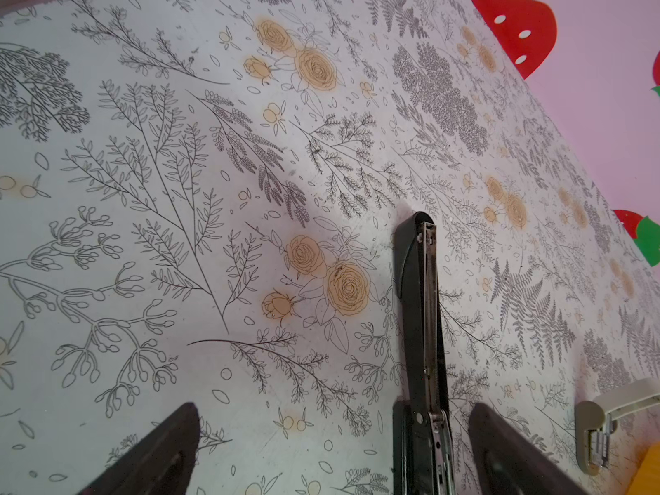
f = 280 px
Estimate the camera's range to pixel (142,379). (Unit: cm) 14.4 cm, roughly.
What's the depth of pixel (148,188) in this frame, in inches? About 6.7 in from the camera.
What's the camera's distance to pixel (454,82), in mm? I'd say 353 mm.
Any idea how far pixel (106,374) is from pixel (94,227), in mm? About 73 mm.
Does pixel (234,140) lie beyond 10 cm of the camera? yes
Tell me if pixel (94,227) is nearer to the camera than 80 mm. no
